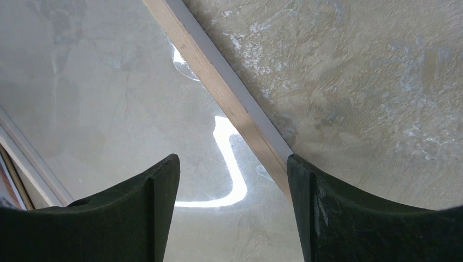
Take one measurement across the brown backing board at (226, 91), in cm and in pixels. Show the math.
Actual size ≈ 2.2 cm
Endpoints: (215, 100), (240, 81)
Apparent size = sqrt((240 - 215)^2 + (100 - 81)^2) = 31 px
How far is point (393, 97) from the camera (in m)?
0.13
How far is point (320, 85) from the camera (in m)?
0.15
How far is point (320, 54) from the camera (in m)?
0.14
